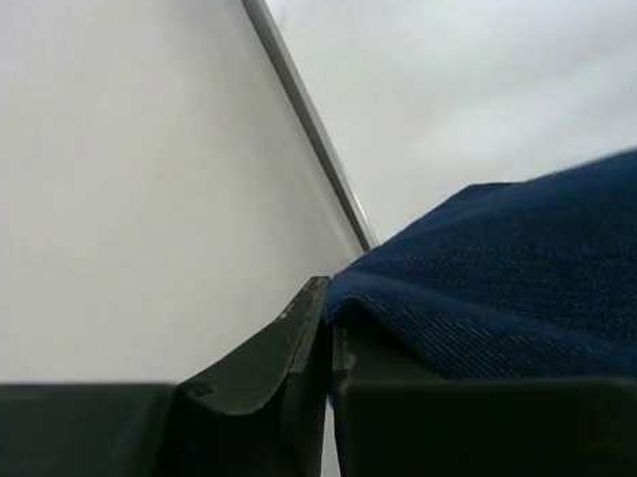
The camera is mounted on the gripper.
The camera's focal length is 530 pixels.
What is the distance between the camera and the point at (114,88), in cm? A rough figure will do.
40 centimeters.

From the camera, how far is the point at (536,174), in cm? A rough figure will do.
31 centimeters.

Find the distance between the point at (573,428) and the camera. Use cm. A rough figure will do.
3 centimeters.

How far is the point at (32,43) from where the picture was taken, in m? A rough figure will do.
0.37 meters.

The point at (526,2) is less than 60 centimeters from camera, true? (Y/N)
Y.

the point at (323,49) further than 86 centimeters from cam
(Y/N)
N.

